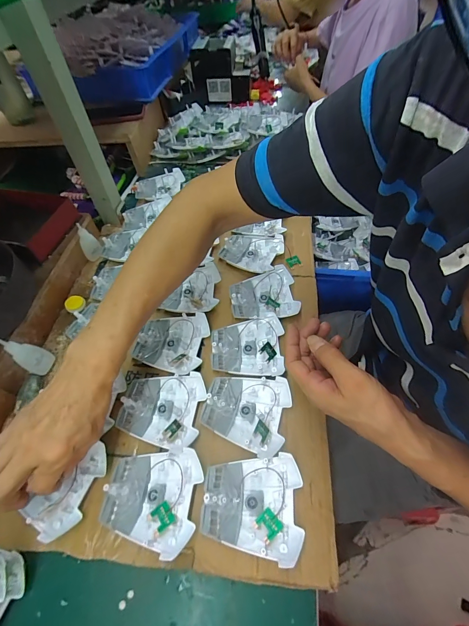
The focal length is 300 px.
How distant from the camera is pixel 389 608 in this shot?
807 mm

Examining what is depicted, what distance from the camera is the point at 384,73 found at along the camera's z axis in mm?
221

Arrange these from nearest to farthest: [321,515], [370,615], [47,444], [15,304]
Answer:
[47,444]
[321,515]
[15,304]
[370,615]

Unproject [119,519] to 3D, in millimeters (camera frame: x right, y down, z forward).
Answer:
(-129, 230, 332)

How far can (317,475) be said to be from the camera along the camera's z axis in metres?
0.358

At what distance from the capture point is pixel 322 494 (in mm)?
346

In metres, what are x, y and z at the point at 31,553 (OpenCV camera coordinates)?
(-0.223, 0.263, 0.326)

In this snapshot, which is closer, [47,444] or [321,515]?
[47,444]

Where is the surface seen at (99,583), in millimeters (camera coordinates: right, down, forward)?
(-144, 288, 317)

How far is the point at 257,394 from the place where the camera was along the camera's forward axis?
1.334 ft

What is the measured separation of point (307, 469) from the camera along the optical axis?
0.363 meters

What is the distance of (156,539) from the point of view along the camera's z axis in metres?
0.312

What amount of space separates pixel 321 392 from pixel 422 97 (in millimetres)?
253

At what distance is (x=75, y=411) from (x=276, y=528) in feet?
0.798

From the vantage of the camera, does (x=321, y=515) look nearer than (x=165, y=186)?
Yes

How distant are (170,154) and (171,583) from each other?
835mm

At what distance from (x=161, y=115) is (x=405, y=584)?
1.490 meters

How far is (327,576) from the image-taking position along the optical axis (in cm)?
30.3

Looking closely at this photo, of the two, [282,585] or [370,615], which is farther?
[370,615]

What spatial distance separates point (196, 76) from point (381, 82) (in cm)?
90.2

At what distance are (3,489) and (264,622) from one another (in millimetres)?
283

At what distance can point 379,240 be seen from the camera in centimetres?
33.7

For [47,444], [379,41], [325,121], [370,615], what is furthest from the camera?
[370,615]
